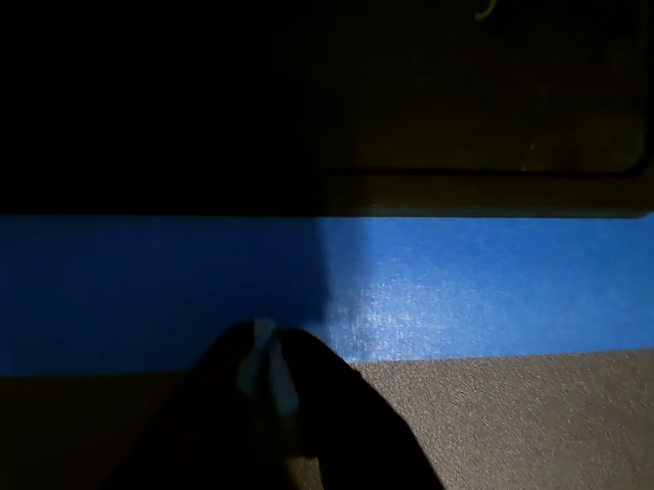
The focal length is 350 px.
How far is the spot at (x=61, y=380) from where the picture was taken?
11.7 cm
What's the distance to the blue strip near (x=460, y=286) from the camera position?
12.3 cm
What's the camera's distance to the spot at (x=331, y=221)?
12.0 cm
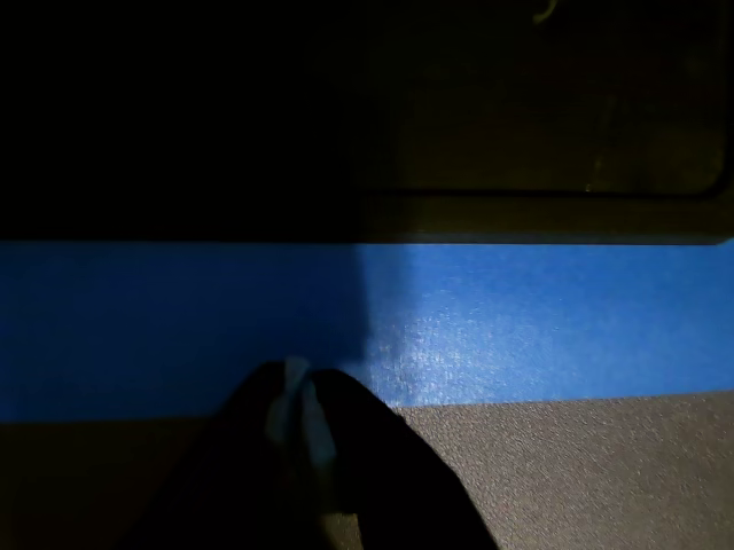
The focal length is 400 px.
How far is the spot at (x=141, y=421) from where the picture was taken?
11.9 cm
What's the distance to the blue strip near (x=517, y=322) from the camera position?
12.3 cm
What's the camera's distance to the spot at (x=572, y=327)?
12.5 cm
